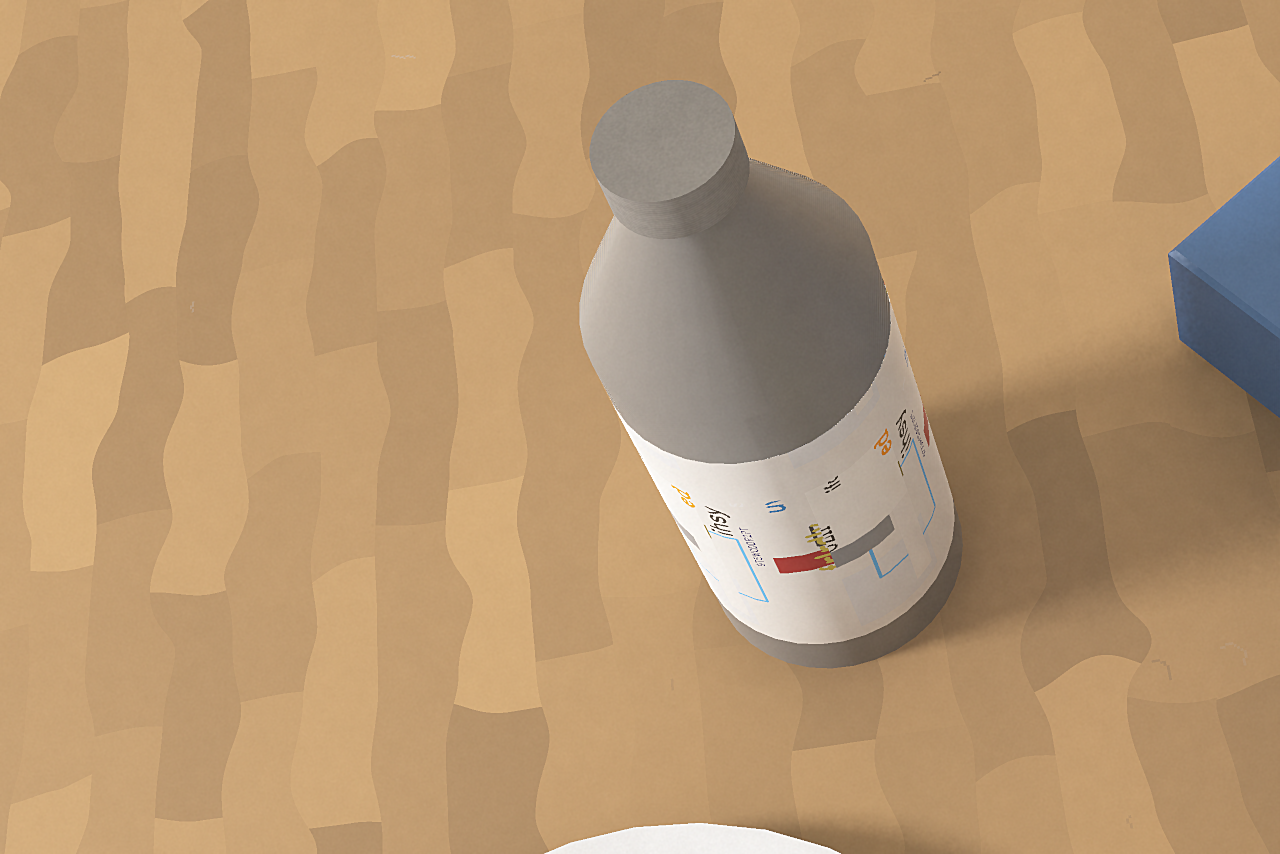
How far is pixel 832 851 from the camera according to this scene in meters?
0.57

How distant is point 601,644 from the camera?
629 millimetres

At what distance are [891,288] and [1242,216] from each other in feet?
0.35

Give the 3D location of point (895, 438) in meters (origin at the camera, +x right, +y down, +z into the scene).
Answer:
(0.058, 0.003, 0.542)

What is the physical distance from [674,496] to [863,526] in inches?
1.76

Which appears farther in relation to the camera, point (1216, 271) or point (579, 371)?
point (579, 371)

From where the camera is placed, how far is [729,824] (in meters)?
0.59

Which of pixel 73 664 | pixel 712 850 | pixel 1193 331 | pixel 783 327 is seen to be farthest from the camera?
pixel 73 664

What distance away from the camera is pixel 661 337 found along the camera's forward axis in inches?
19.54

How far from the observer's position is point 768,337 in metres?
0.49

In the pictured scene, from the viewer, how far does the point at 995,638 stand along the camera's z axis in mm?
600

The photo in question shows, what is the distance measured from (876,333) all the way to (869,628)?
0.10m

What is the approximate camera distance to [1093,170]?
66.3 centimetres

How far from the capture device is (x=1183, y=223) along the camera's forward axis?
647mm

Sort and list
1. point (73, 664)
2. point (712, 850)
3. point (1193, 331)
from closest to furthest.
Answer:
1. point (712, 850)
2. point (1193, 331)
3. point (73, 664)

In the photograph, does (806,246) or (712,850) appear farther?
(712,850)

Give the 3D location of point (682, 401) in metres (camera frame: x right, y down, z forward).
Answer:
(0.009, -0.005, 0.503)

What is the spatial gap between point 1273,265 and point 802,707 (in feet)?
0.53

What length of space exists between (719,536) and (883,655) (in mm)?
75

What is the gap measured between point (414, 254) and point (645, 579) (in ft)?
0.45

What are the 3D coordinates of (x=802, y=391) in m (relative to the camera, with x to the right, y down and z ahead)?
(0.034, -0.007, 0.501)

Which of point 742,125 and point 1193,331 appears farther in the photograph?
point 742,125

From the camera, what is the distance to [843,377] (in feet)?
1.66
